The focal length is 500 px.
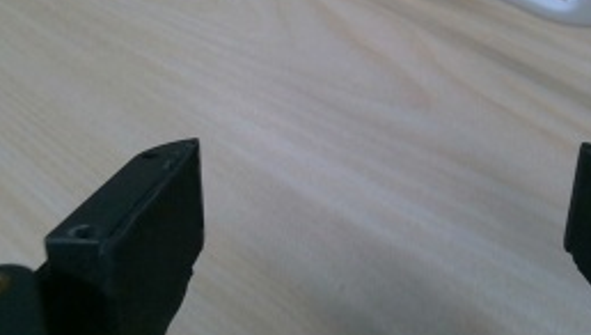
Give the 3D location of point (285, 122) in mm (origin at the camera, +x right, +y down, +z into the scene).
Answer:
(-3, -15, 168)

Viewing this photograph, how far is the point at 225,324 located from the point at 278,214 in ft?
0.111

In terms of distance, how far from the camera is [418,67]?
0.568ft

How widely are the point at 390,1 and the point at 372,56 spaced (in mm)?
30

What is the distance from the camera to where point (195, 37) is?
192 mm

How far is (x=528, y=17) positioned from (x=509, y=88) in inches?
1.42

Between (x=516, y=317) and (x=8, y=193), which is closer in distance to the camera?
(x=516, y=317)

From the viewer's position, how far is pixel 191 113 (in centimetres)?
17.5

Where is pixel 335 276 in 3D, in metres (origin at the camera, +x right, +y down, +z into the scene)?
(0.012, 0.030, 0.142)

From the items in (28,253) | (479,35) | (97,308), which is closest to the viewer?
(97,308)

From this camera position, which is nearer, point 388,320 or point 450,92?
point 388,320

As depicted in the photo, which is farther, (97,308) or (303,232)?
(303,232)

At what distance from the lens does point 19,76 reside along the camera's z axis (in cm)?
19.2

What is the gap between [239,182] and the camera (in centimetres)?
16.0

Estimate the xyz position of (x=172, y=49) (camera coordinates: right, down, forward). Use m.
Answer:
(-0.046, -0.045, 0.190)

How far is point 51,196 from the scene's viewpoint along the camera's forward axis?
0.165 m

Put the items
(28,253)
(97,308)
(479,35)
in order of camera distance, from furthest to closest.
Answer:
(479,35), (28,253), (97,308)

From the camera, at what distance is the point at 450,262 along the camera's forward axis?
140mm

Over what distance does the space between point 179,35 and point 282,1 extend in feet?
0.140

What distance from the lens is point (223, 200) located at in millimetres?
157

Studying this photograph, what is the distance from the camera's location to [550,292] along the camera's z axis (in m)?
0.132

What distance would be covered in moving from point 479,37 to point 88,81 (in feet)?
0.477
